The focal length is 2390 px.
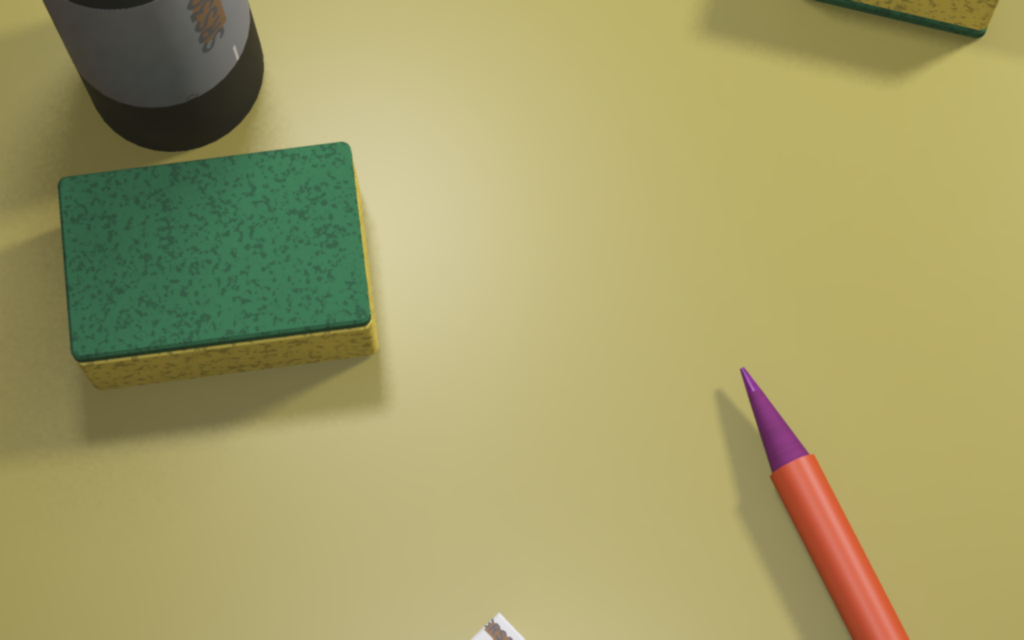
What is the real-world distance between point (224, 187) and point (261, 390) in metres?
0.069

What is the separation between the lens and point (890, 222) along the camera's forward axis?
2.586ft

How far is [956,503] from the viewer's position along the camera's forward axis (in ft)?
2.495

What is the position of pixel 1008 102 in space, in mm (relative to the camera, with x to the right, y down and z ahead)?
(166, -73, 800)

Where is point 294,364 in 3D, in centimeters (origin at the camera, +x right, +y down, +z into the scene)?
(-7.0, 1.4, 77.4)

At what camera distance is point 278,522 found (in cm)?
76.2

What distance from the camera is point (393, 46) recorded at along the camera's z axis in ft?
2.655

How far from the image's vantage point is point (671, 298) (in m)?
0.782

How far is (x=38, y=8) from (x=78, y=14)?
0.409ft

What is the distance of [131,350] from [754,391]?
0.646ft

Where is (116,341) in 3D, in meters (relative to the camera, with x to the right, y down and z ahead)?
(-0.123, 0.007, 0.739)

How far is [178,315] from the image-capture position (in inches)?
29.20

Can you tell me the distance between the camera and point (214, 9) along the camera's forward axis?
2.368 feet

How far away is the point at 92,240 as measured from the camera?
0.749 metres

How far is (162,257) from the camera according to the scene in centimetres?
74.7

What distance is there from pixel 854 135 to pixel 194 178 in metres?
0.220

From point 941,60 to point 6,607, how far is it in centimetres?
35.7
